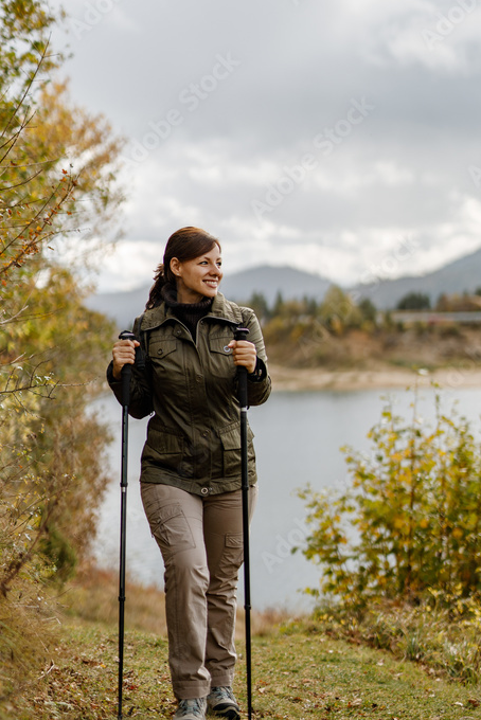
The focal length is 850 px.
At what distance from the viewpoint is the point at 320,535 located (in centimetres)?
955

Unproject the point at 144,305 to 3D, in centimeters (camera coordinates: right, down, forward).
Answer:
(-59, -33, 520)

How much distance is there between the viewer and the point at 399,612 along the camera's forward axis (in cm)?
869

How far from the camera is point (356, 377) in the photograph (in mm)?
54502

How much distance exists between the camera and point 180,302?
4.93m

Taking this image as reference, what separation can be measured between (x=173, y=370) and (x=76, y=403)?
6875mm

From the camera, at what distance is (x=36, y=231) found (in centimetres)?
557

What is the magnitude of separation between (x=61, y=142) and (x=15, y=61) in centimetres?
789

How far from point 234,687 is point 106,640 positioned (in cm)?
221

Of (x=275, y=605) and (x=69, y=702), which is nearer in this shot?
(x=69, y=702)

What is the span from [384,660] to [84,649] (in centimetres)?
262

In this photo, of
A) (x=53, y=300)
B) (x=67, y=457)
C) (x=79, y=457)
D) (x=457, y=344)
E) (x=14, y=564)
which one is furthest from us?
(x=457, y=344)

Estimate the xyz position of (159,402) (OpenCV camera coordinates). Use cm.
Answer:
(-46, 24, 478)

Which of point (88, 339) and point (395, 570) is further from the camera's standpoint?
point (88, 339)

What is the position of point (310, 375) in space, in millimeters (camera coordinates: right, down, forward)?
(4557, 985, 55163)

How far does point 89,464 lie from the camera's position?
13550 mm

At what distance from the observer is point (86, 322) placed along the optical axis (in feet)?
55.5

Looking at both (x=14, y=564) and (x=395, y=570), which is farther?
(x=395, y=570)

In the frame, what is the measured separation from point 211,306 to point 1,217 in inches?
88.3

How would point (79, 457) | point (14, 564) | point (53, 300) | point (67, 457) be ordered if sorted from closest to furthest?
point (14, 564) → point (67, 457) → point (79, 457) → point (53, 300)

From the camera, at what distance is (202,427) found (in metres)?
4.73

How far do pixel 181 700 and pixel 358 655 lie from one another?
3.56 m

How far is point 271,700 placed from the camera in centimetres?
599
